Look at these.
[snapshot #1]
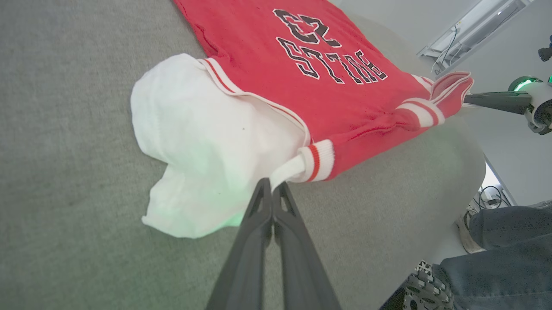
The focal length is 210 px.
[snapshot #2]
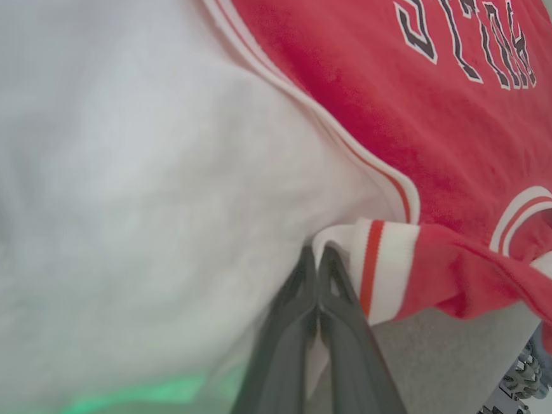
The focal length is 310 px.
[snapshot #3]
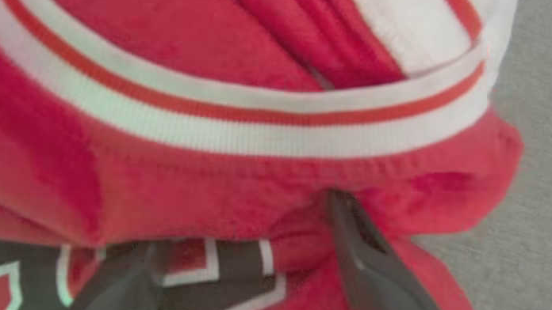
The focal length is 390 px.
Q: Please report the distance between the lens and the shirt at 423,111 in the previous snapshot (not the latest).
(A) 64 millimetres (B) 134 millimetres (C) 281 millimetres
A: (B) 134 millimetres
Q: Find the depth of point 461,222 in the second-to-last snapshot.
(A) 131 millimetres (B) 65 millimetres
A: (A) 131 millimetres
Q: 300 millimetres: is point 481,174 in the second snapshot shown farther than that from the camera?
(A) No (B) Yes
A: (A) No
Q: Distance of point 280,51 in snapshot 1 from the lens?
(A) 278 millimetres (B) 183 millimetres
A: (A) 278 millimetres
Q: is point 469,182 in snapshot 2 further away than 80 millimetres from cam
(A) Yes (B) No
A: (A) Yes
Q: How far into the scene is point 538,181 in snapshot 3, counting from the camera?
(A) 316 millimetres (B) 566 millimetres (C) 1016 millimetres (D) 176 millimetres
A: (D) 176 millimetres
